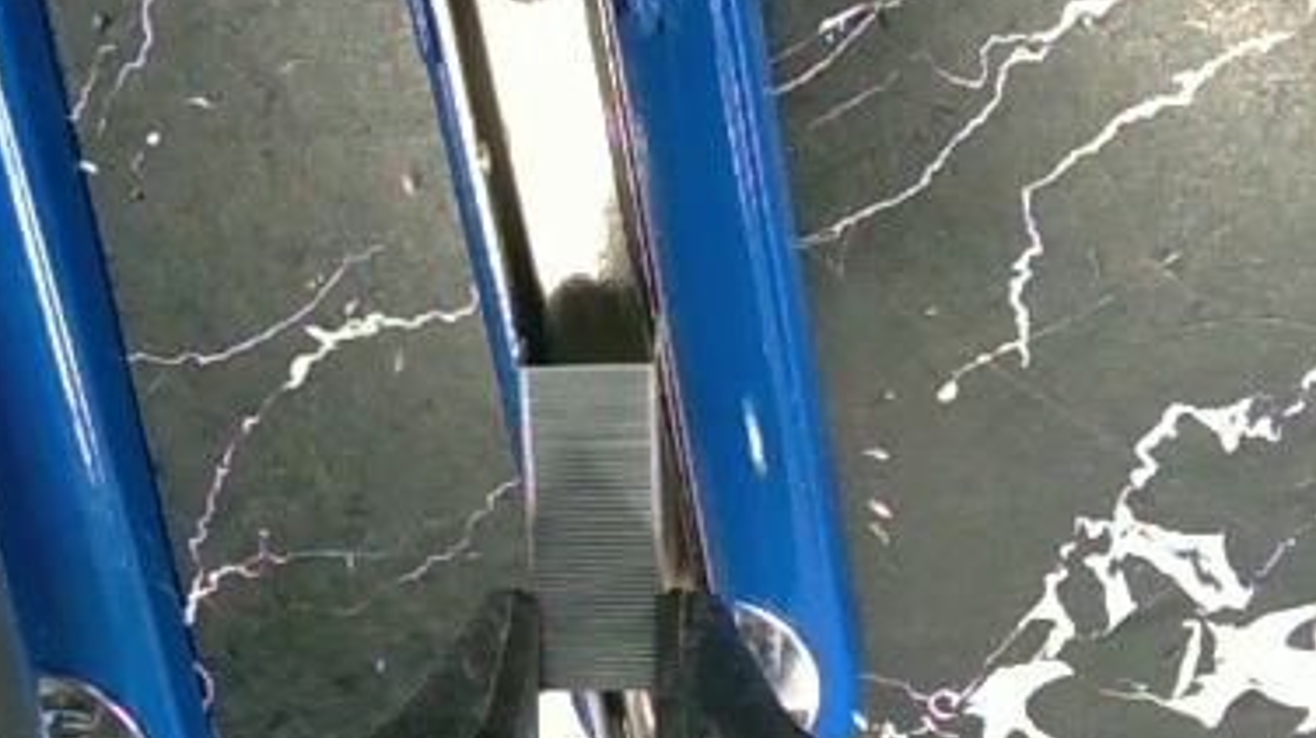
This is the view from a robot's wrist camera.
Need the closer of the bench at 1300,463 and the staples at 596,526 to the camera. the staples
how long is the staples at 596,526 I'd put the staples at 596,526 at 3.1 cm.
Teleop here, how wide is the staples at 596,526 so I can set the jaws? Maybe 1.3 cm.
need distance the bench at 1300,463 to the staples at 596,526 Just about 8.6 cm.
